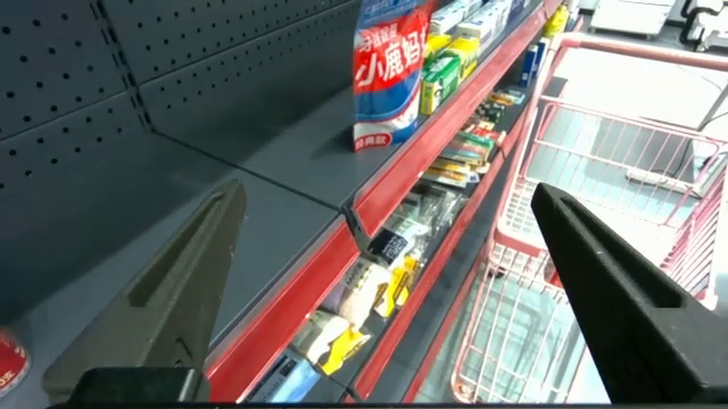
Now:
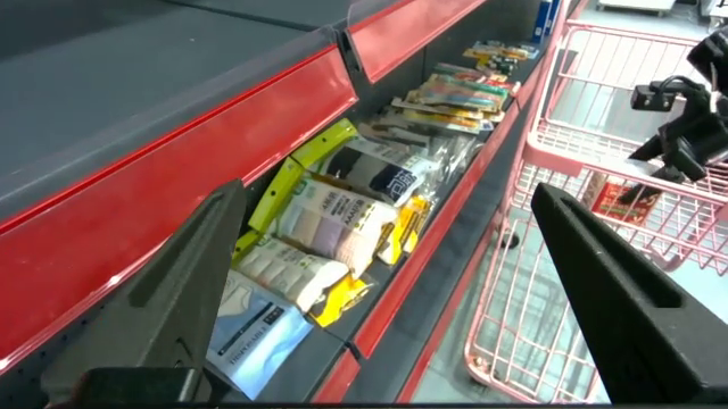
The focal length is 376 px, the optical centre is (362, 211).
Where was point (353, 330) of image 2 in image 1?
[353, 375]
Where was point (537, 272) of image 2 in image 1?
[520, 300]
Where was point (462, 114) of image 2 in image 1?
[451, 167]
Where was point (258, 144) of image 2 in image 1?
[297, 311]
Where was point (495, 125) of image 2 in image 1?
[481, 177]
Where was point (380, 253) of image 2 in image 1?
[376, 308]
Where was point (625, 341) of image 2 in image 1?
on the gripper
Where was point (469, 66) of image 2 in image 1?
hidden
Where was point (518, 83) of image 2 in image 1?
[503, 132]
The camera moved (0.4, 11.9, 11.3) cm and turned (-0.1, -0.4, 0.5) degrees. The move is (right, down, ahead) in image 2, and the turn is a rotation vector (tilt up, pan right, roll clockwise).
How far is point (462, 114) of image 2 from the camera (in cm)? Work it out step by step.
In image 1: (451, 167)
Lens distortion: small
Corrected for the turn = (451, 167) rotated by (0.1, 0.4, -0.5) degrees = (453, 165)
Shift in y = 165 - 114 = 51 px
Pixels from centre = 165 - 211 = -46 px
Depth = (focal length × move down - pixels from centre × move ahead) / shift = (376 × 11.9 - (-46) × 11.3) / 51 = (4474.4 - (-519.8)) / 51 = 4994.2 / 51 = 97.9 cm
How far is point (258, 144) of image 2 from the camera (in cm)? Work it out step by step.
In image 1: (297, 311)
Lens distortion: small
Corrected for the turn = (297, 311) rotated by (0.1, 0.4, -0.5) degrees = (301, 311)
Shift in y = 311 - 144 = 167 px
Pixels from centre = 311 - 211 = 100 px
Depth = (focal length × move down - pixels from centre × move ahead) / shift = (376 × 11.9 - 100 × 11.3) / 167 = (4474.4 - 1130) / 167 = 3344.4 / 167 = 20.0 cm
